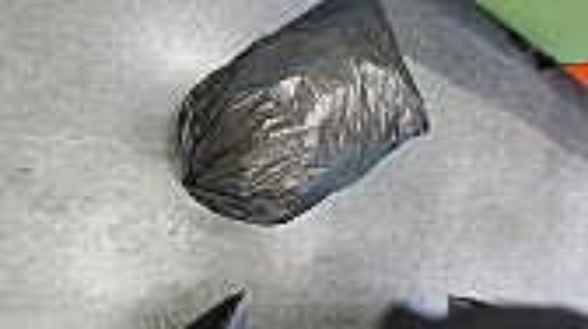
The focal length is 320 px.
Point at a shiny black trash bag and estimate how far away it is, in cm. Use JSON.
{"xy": [302, 117], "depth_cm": 36.8}
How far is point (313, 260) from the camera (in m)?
0.647
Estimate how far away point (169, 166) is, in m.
0.531
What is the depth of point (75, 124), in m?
0.476
